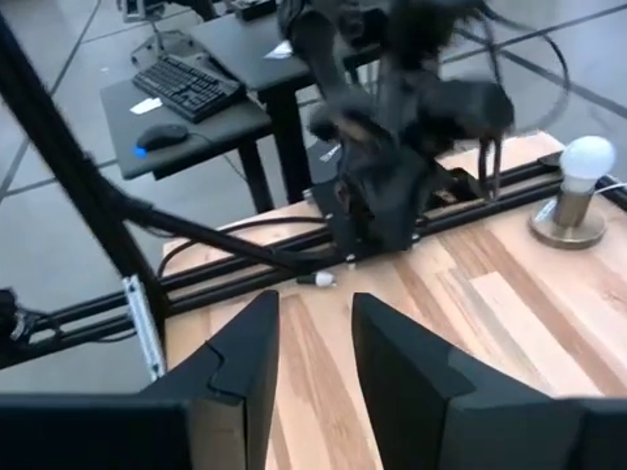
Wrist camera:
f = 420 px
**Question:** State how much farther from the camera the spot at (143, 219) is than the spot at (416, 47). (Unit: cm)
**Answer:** 17.2cm

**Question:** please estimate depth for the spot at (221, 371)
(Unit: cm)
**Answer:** 6.4cm

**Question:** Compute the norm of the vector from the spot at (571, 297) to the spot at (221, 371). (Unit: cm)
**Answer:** 63.4cm

